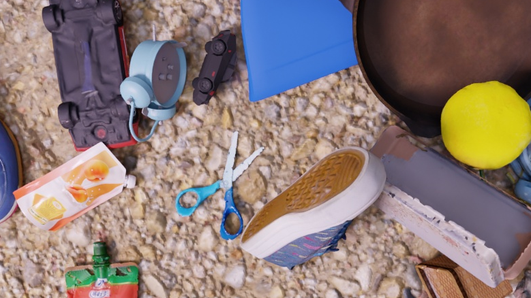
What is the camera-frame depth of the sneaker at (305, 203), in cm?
65.6
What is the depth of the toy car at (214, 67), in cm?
71.4
